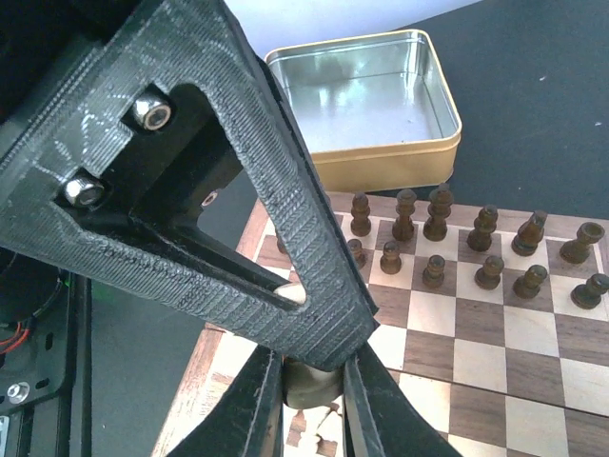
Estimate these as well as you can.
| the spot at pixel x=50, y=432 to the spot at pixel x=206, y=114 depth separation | 19.0 cm |
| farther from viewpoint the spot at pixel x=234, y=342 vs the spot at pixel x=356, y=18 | the spot at pixel x=356, y=18 |
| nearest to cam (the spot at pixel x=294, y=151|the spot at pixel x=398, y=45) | the spot at pixel x=294, y=151 |
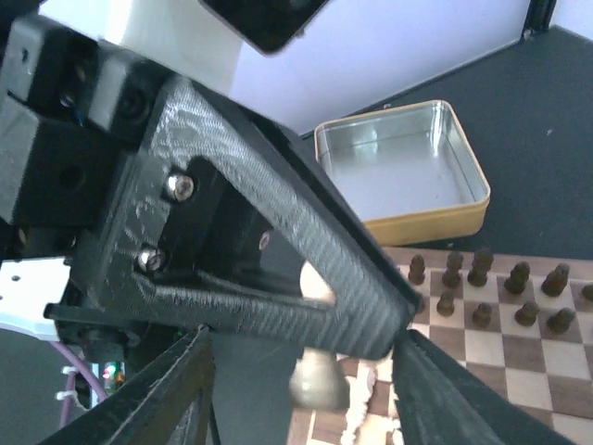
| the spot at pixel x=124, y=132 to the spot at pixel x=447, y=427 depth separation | 2.6 cm |
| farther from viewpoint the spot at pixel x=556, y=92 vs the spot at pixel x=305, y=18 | the spot at pixel x=556, y=92 |
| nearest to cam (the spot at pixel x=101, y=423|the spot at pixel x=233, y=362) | the spot at pixel x=101, y=423 |
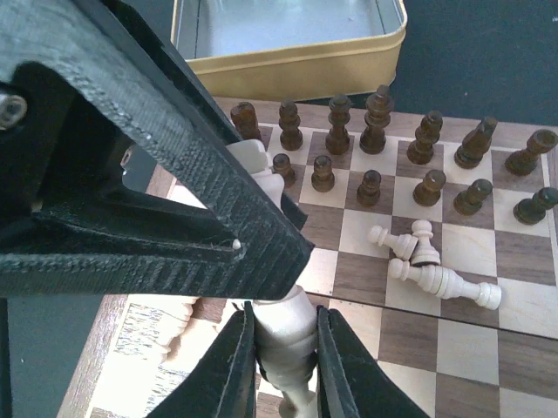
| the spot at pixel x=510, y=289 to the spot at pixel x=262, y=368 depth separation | 10.2 cm |
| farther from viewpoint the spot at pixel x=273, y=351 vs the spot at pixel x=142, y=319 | the spot at pixel x=142, y=319 |
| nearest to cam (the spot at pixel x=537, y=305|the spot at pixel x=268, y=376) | the spot at pixel x=268, y=376 |
